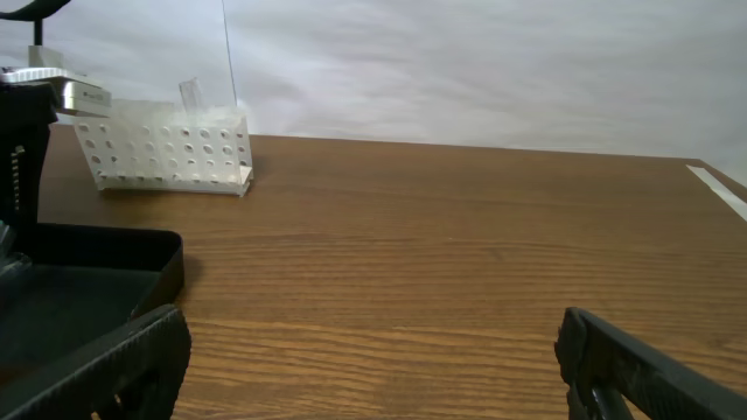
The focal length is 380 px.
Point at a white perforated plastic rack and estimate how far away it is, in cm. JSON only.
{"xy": [156, 147], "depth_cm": 43.5}
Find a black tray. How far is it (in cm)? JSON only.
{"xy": [105, 274], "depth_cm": 33.8}
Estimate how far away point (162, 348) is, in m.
0.088
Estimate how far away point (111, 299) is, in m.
0.315
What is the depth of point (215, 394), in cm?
25.5
